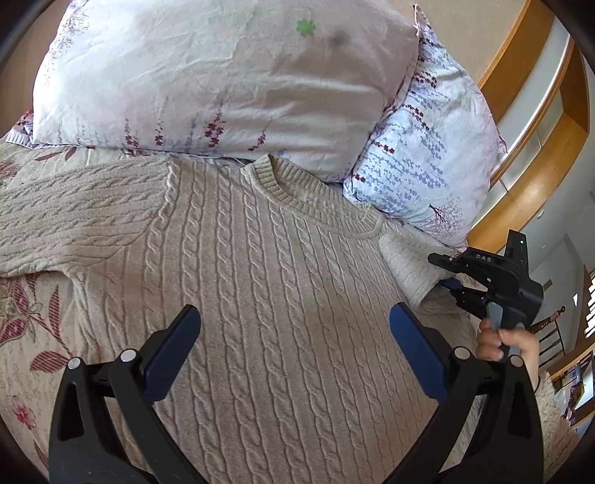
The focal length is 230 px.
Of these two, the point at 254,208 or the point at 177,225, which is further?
the point at 254,208

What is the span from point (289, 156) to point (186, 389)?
0.902ft

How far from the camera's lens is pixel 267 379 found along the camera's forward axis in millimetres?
137

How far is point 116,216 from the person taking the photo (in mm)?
156

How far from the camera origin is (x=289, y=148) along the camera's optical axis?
0.273m

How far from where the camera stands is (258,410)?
11.8 centimetres

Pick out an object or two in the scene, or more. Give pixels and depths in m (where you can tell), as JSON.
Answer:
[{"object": "bedspread", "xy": [23, 335]}, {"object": "beige sweater", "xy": [267, 283], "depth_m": 0.191}]

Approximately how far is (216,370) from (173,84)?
0.248m

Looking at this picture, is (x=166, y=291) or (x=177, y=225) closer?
(x=166, y=291)

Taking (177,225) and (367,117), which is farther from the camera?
(367,117)

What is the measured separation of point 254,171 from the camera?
269 mm

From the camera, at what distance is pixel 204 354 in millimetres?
128

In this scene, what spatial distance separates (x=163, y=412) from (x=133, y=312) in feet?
0.221

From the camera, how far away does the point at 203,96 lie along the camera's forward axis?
0.595 feet

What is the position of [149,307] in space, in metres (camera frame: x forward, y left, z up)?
(0.127, 0.099, -0.043)

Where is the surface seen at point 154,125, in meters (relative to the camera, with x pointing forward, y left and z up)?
(0.186, 0.151, 0.125)

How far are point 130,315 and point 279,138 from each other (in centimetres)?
24.0

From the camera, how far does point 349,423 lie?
0.432 feet
